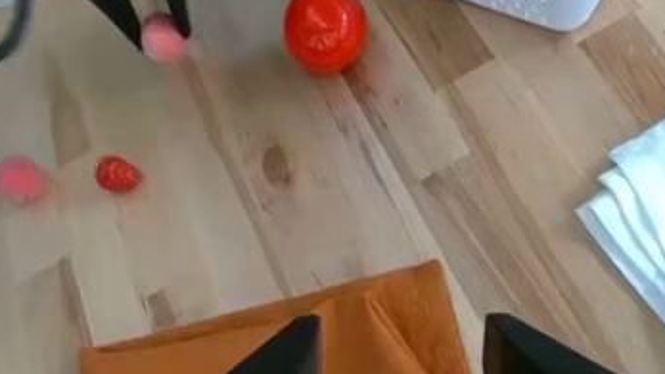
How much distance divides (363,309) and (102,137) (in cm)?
24.4

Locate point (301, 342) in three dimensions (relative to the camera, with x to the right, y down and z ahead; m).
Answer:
(-0.004, 0.023, 0.091)

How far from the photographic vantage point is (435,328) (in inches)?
12.92

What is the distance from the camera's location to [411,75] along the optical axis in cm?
40.4

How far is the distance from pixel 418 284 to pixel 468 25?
0.575ft

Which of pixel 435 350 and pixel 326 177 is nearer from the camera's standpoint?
pixel 435 350

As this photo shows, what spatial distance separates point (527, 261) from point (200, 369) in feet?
0.634

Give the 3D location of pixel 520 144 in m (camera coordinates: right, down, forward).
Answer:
(0.110, -0.024, 0.363)

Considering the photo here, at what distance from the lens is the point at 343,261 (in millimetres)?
366

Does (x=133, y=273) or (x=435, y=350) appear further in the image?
(x=133, y=273)

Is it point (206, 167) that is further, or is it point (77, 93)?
point (77, 93)

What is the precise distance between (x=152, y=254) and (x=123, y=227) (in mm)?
32

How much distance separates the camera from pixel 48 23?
1.725ft

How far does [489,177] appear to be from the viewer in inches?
14.20

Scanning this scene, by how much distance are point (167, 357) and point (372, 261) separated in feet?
0.439

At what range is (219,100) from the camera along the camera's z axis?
0.441m

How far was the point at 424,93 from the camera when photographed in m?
0.396

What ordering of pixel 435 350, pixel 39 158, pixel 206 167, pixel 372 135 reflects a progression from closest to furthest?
pixel 435 350, pixel 372 135, pixel 206 167, pixel 39 158

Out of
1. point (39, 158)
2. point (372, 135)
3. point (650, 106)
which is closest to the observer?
point (650, 106)

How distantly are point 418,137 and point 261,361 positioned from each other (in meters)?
0.312

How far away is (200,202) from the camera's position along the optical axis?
1.352 feet

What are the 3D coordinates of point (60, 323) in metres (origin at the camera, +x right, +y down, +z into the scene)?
(-0.178, 0.089, 0.406)

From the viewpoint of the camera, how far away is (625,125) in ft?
1.144
